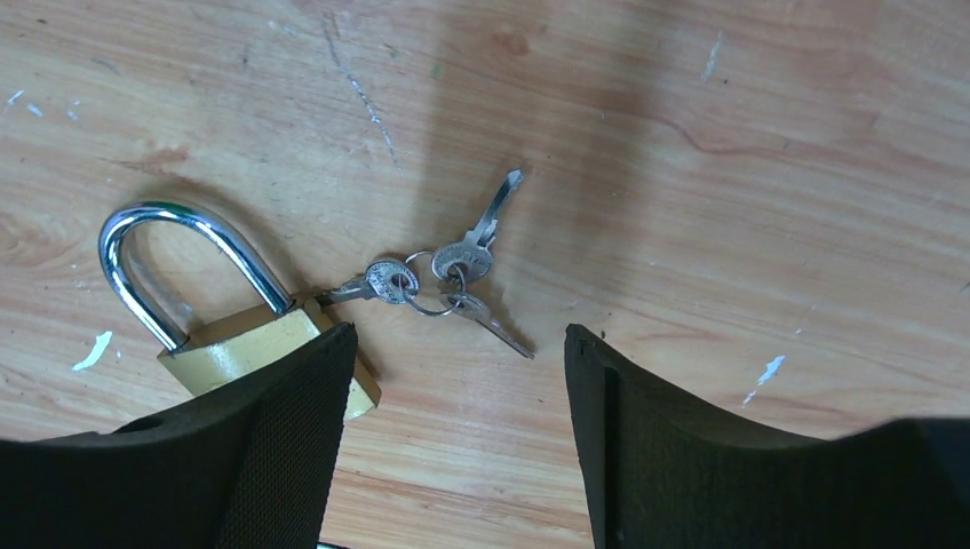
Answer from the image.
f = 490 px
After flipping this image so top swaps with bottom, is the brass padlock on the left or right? left
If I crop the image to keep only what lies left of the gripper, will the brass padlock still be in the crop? yes
